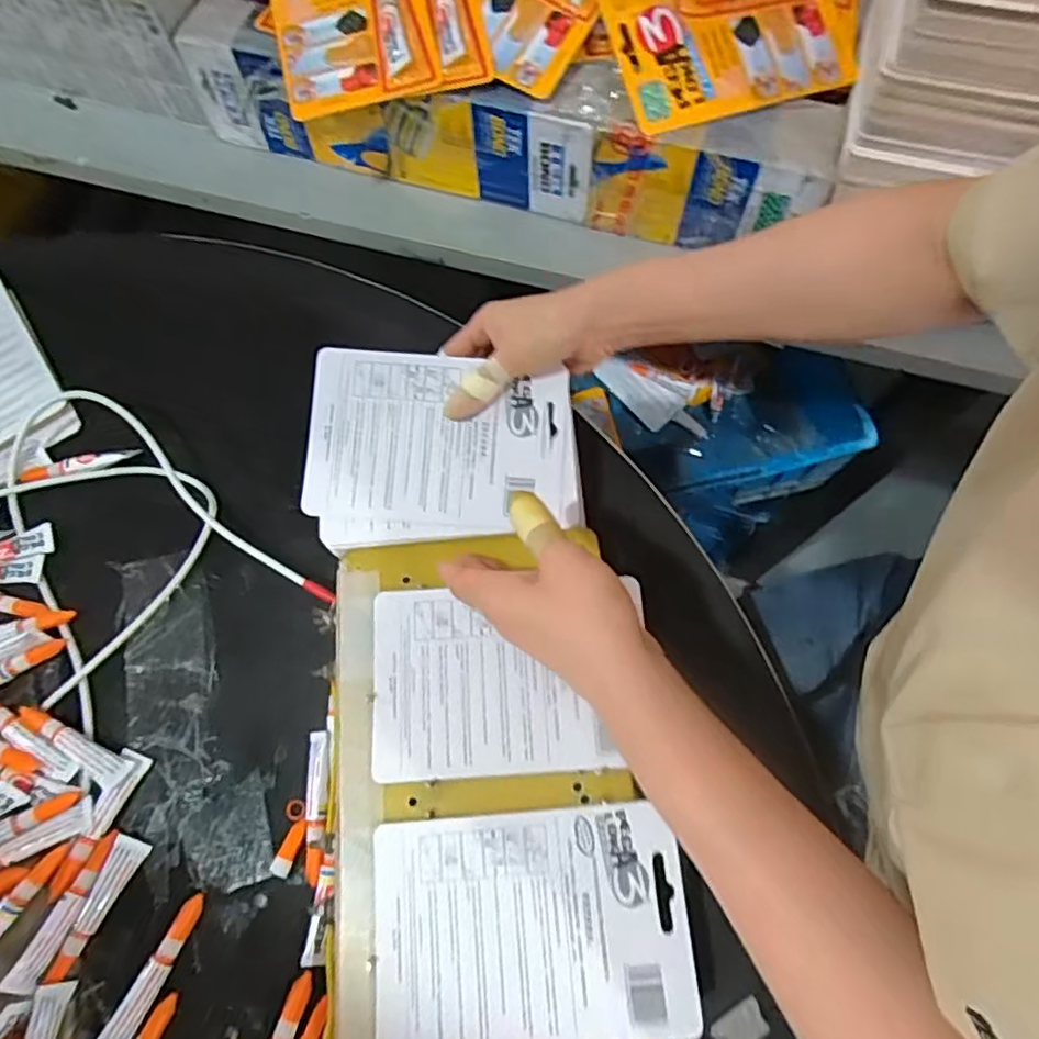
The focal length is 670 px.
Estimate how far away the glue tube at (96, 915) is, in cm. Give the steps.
Edges: (137, 839), (41, 984)
Actual size: about 10.0 cm
Size in the image = sqrt((137 - 41)^2 + (984 - 839)^2) = 174 px
Distance from the camera = focal length * actual size / size in the image = 670 * 10.0 / 174 = 38.5 cm
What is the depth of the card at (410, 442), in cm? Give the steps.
Edges: (305, 448), (575, 447)
Actual size: about 17.6 cm
Size in the image = sqrt((575 - 305)^2 + (448 - 447)^2) = 270 px
Distance from the camera = focal length * actual size / size in the image = 670 * 17.6 / 270 = 43.7 cm
